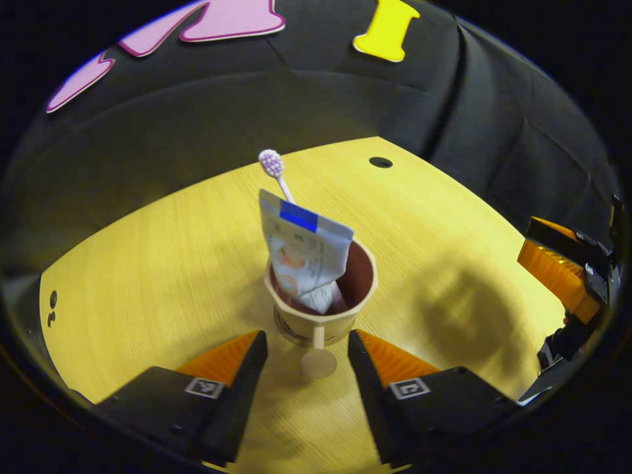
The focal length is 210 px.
The range from the camera to the surface at (436, 318) is 21.4 cm.
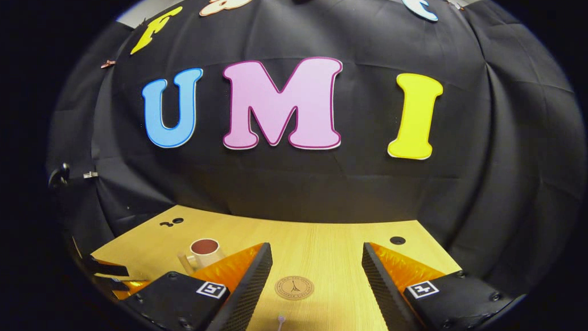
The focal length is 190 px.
The range from the camera to the surface at (326, 214) is 61.1 cm.
